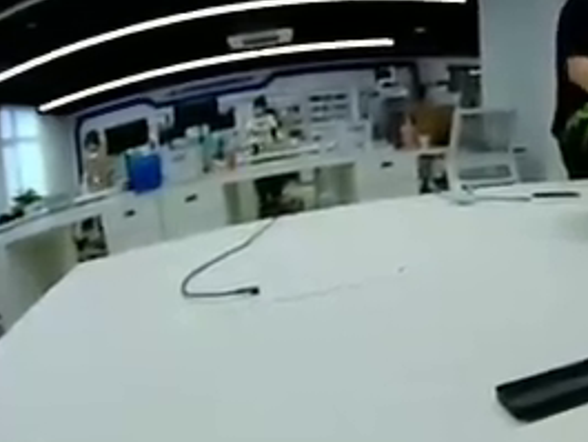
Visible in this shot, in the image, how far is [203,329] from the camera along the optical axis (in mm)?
554

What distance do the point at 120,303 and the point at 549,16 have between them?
319.5 cm

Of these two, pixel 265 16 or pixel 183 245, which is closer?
pixel 183 245

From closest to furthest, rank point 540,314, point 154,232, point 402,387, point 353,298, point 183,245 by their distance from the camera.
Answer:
point 402,387, point 540,314, point 353,298, point 183,245, point 154,232

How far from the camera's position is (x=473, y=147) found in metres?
2.727

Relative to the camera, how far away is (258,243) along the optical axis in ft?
3.087

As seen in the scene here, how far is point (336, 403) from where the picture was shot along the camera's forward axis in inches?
13.67

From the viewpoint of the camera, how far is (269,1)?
488.7cm

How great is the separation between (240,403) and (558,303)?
13.48 inches

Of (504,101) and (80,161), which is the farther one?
(80,161)

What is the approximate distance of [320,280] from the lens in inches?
25.39

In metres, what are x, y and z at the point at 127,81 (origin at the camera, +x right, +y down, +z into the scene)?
(-2.331, -1.863, 5.832)

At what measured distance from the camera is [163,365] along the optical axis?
0.478 m

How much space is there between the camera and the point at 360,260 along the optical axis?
27.73 inches

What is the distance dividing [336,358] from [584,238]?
49.2cm

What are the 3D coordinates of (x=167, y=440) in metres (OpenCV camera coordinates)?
(-0.113, 0.163, 0.341)

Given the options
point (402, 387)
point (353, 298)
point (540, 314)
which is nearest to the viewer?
point (402, 387)

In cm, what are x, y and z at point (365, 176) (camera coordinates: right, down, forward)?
(42.6, -27.0, 286.2)

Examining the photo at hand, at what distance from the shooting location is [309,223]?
3.463ft

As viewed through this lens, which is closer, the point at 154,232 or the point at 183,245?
the point at 183,245

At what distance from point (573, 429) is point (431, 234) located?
563mm

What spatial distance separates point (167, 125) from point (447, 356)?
5746 mm

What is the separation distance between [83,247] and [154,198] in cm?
92.0
